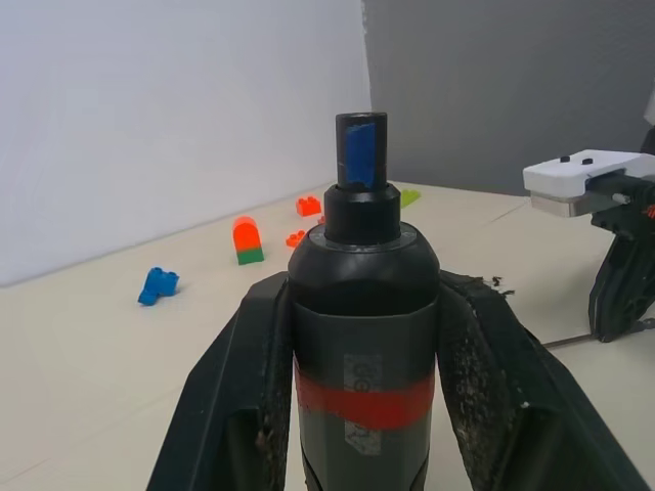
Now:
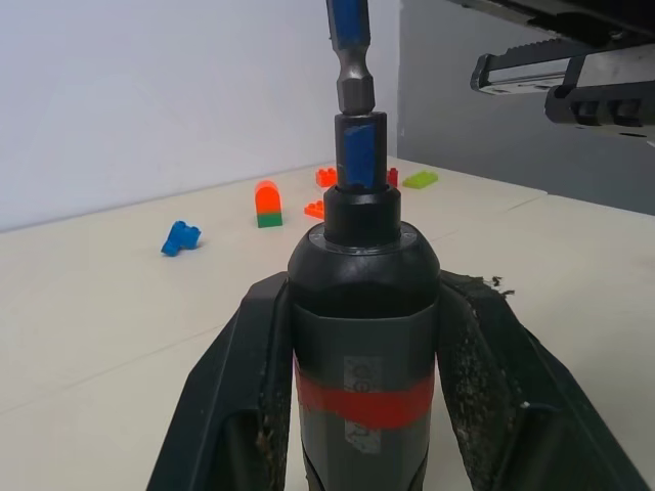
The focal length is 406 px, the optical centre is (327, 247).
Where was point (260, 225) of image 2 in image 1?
[240, 262]
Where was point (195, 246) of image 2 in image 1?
[174, 292]
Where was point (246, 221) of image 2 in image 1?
[225, 260]
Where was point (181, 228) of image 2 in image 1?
[158, 275]
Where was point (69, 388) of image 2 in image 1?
[31, 472]
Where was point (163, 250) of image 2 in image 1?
[140, 299]
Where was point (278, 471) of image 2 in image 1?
on the gripper
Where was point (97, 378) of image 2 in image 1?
[65, 456]
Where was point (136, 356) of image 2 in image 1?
[109, 424]
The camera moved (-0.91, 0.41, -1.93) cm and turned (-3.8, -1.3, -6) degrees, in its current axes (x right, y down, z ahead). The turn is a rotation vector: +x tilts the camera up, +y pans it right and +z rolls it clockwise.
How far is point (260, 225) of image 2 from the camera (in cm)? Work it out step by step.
Match in image 1: (240, 262)
Lens distortion: small
With the camera's turn undone = (240, 262) rotated by (3.8, 1.3, 6) degrees = (250, 226)
Parallax in x = 250 − 260 = -10 px
Pixels from centre = 250 − 327 = -77 px
Depth = (focal length × move right − pixels from centre × move ahead) ÷ parallax = (406 × (-0.91) − (-77) × (-1.93)) ÷ (-10) = (-369.46 − 148.61) ÷ (-10) = -518.07 ÷ (-10) = 51.8 cm
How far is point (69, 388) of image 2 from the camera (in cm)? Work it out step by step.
Match in image 1: (31, 472)
Lens distortion: small
With the camera's turn undone = (31, 472) rotated by (3.8, 1.3, 6) degrees = (34, 405)
Parallax in x = 34 − 69 = -35 px
Pixels from centre = 34 − 327 = -293 px
Depth = (focal length × move right − pixels from centre × move ahead) ÷ parallax = (406 × (-0.91) − (-293) × (-1.93)) ÷ (-35) = (-369.46 − 565.49) ÷ (-35) = -934.95 ÷ (-35) = 26.7 cm
